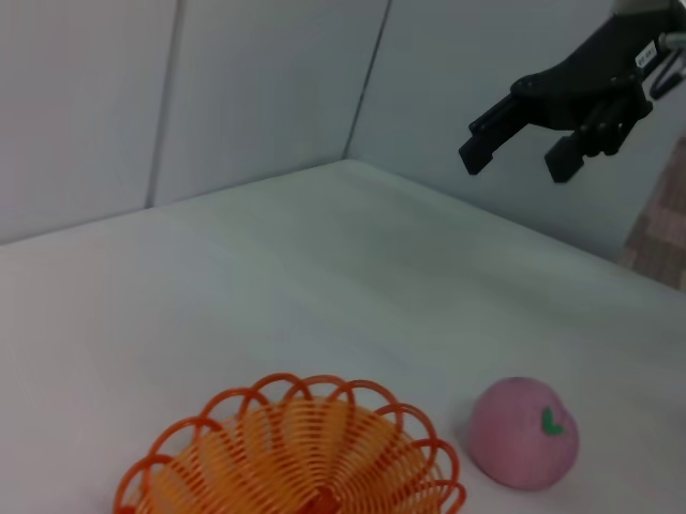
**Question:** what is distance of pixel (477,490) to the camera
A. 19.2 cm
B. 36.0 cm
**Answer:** B.

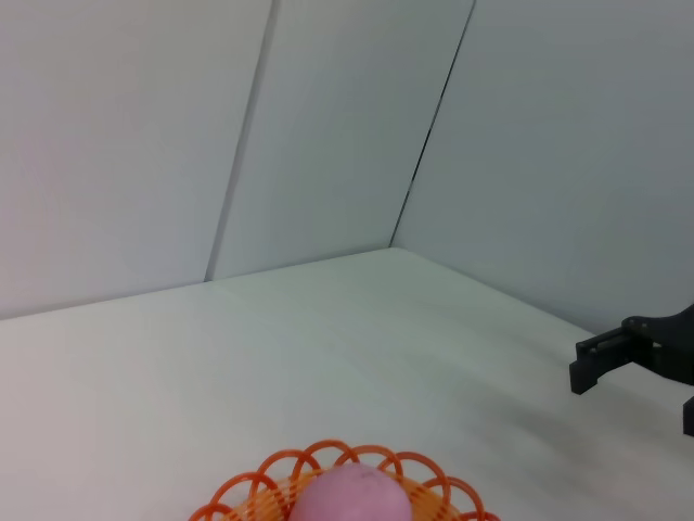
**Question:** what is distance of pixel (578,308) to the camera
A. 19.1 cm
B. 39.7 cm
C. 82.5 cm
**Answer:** C.

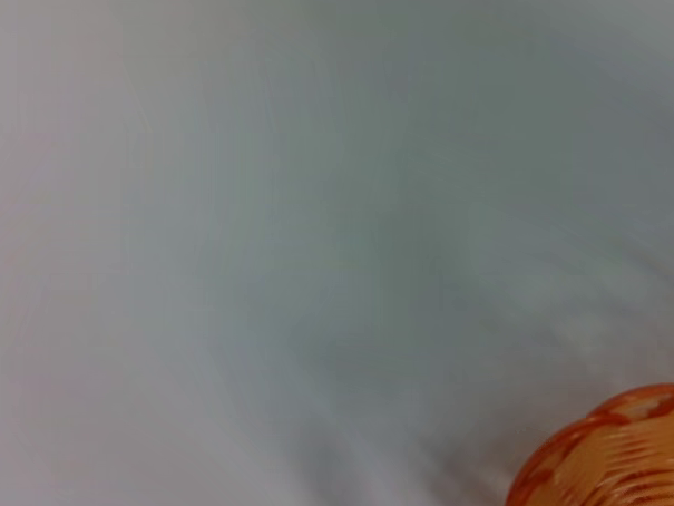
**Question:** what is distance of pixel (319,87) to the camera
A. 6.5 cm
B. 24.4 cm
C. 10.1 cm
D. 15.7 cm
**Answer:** B.

